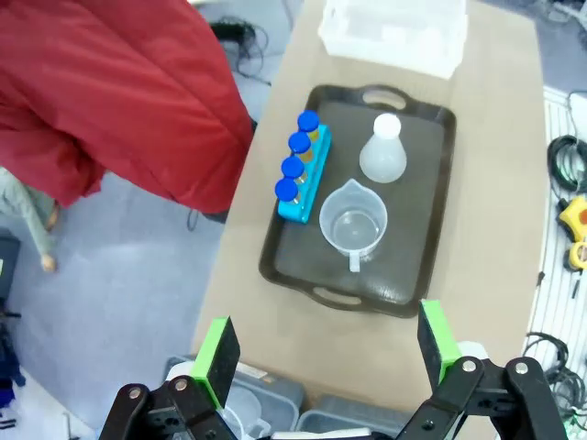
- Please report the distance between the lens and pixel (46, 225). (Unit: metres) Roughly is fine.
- 1.82 metres.
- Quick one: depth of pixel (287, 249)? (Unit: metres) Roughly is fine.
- 0.59 metres.
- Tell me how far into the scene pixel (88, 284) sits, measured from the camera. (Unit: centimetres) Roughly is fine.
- 175 centimetres.
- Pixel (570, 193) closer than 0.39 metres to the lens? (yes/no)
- No.
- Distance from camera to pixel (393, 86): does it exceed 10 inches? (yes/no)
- Yes.
